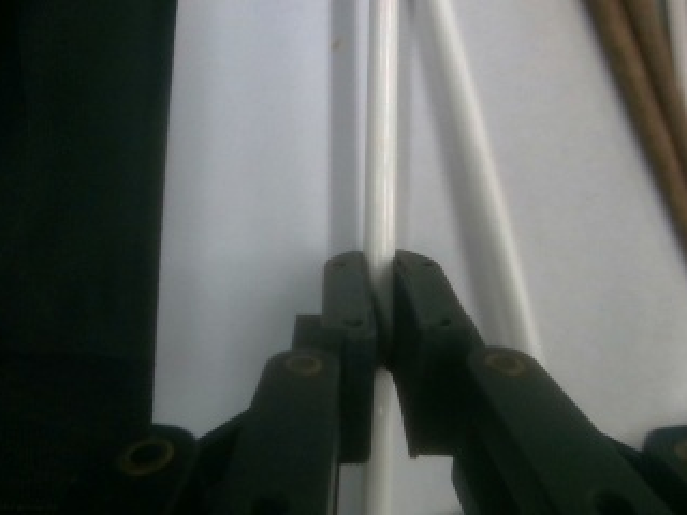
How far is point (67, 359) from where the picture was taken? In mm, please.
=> 123 millimeters
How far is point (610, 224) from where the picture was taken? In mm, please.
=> 129 millimeters
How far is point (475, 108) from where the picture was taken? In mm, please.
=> 120 millimeters
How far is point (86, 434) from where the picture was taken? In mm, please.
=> 119 millimeters
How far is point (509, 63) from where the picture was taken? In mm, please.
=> 120 millimeters
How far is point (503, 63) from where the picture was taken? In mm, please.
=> 120 millimeters
